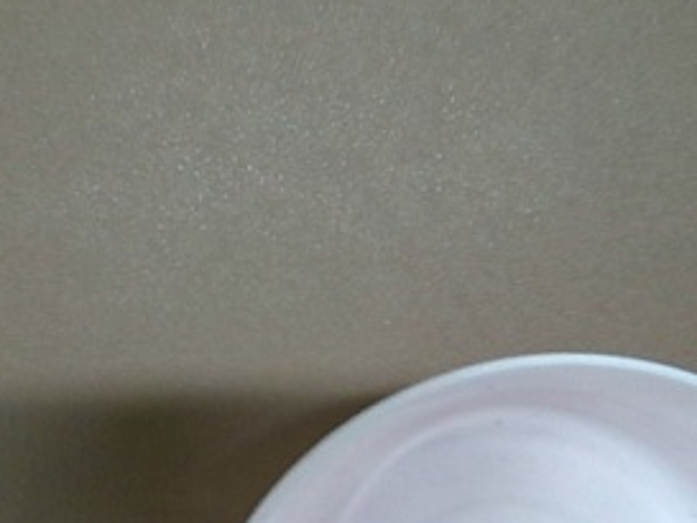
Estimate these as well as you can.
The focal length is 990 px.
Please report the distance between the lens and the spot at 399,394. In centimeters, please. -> 17 cm
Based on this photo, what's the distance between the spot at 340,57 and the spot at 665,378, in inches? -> 3 in
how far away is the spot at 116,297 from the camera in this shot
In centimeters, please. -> 19 cm
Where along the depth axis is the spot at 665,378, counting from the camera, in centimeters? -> 16 cm
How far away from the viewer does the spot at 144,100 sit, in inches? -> 8 in
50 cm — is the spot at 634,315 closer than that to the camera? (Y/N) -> Y
